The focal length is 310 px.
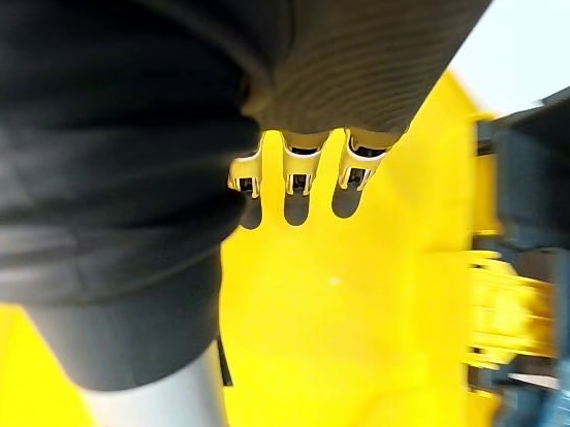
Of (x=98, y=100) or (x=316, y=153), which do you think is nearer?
(x=98, y=100)

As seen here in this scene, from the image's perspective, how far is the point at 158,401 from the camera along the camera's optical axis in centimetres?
6.0

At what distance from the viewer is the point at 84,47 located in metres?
0.037

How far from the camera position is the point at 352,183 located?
15.1cm

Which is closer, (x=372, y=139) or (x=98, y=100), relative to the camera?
(x=98, y=100)

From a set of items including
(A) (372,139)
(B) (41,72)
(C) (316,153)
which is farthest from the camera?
(C) (316,153)

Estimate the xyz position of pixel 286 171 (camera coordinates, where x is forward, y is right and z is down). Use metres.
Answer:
(0.151, 0.000, -0.019)

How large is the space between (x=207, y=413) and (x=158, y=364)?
0.018 m

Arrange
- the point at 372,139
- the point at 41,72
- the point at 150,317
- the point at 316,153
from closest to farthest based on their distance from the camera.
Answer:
the point at 41,72 → the point at 150,317 → the point at 372,139 → the point at 316,153

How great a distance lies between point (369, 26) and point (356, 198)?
4.58 inches

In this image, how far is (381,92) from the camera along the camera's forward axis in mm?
69

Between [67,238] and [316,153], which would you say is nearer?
[67,238]

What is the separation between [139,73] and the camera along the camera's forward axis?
42 mm

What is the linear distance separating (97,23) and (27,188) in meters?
0.023

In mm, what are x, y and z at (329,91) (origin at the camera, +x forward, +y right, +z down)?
(66, 9, -25)

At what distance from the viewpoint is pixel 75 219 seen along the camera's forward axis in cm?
4.5

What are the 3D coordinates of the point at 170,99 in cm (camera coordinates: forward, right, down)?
(4.6, -1.6, -1.6)

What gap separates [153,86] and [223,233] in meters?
0.028

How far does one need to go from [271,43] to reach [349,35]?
13 millimetres

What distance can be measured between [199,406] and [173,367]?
0.039ft

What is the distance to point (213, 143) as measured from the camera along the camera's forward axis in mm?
53

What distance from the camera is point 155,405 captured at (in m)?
0.060

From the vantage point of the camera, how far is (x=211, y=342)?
0.069 m
